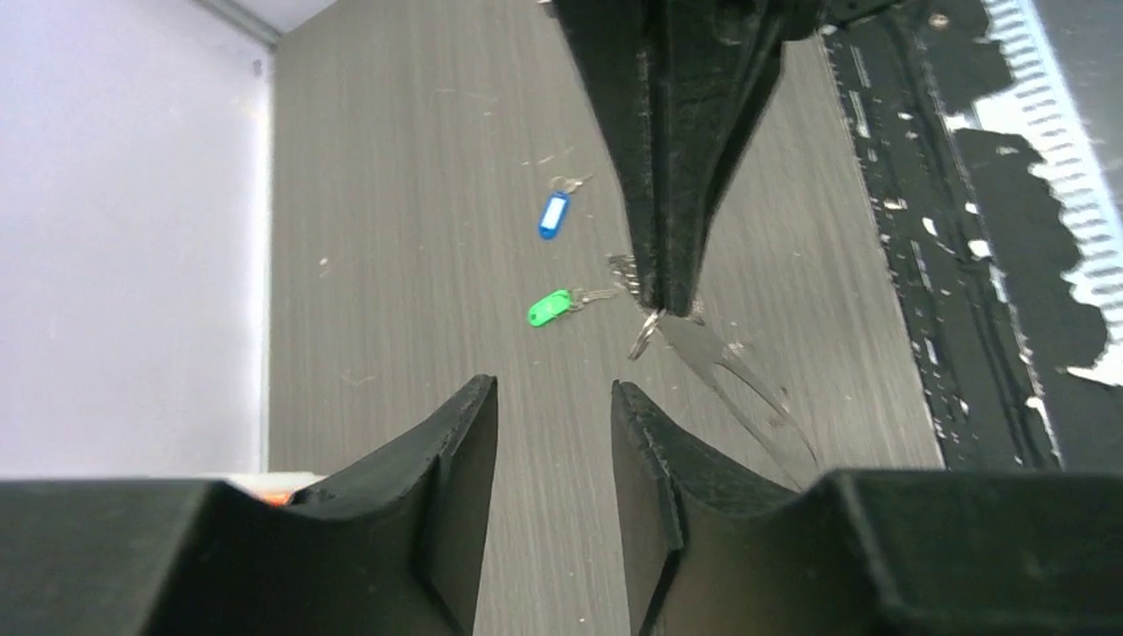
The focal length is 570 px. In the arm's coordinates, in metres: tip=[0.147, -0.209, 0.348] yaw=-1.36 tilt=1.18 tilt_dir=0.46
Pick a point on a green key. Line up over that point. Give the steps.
Green key: at (546, 310)
Going straight down, the gripper lands at: (784, 434)
Offset right in the picture ≈ -0.203 m
Offset up in the picture ≈ 0.121 m
Picture right, in the arm's axes = (cos(yaw), sin(yaw)) = (cos(-1.36), sin(-1.36)) = (0.209, -0.978)
Picture up, in the arm's axes = (-sin(yaw), cos(yaw)) = (0.978, 0.209)
Move = offset right × picture right + offset up × picture up = -0.203 × (0.209, -0.978) + 0.121 × (0.978, 0.209) = (0.076, 0.224) m
Target = tip + move = (0.147, -0.209) + (0.076, 0.224) = (0.223, 0.015) m
Distance to move = √(0.076² + 0.224²) = 0.237 m
Lined up to begin with (within 0.02 m)? 0.237 ≥ 0.02, so no
